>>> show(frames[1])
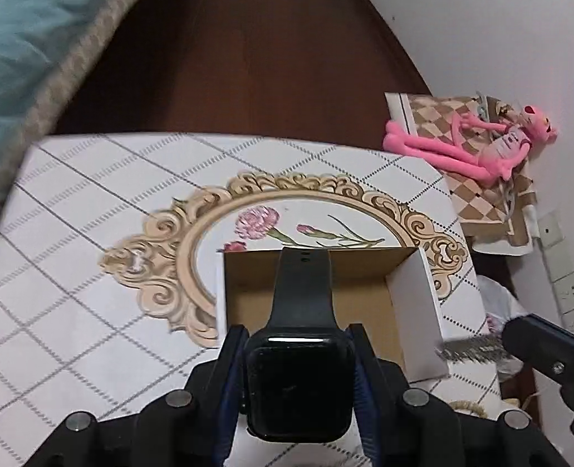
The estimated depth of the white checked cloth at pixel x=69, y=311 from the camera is 27 cm.
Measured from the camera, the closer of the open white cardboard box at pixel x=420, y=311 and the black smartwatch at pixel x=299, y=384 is the black smartwatch.
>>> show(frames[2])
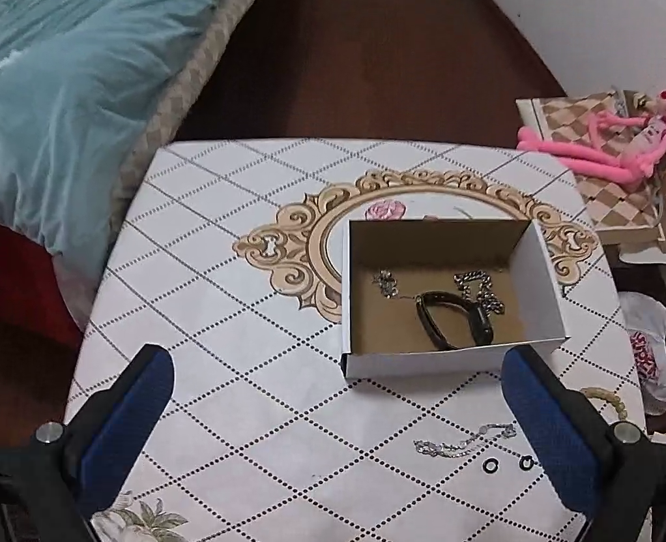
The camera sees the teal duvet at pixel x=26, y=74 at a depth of 34 cm.
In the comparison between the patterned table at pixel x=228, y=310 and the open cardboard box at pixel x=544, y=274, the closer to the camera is the open cardboard box.
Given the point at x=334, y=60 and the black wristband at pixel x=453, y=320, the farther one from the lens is the point at x=334, y=60.
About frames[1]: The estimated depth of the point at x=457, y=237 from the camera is 40 cm.
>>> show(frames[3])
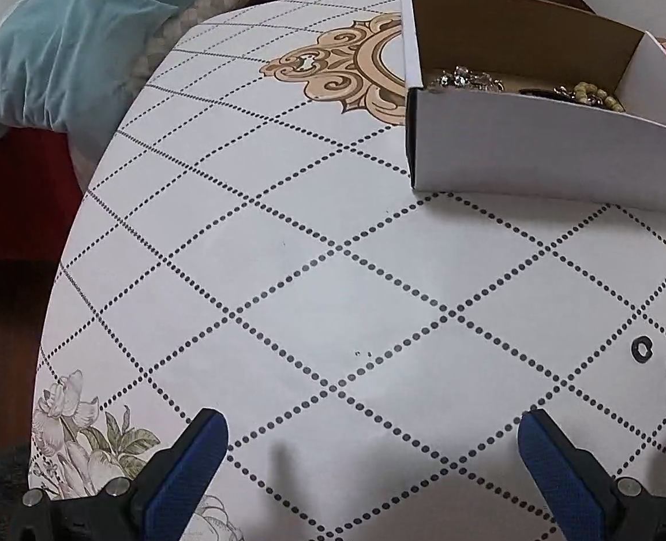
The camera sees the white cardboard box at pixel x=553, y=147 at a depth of 13 cm.
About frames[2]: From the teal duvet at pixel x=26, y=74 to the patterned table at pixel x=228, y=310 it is 39 cm.
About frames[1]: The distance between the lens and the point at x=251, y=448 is 25 cm.
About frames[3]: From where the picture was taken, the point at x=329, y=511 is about 13 cm away.
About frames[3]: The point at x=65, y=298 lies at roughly 21 cm from the camera.
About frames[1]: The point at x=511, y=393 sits 74 cm from the camera.
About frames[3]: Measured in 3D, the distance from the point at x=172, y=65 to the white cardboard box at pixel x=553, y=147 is 36 cm.
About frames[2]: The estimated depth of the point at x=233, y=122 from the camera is 120 cm.
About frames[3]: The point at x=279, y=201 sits 20 cm from the camera.
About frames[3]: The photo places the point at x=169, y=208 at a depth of 21 cm.
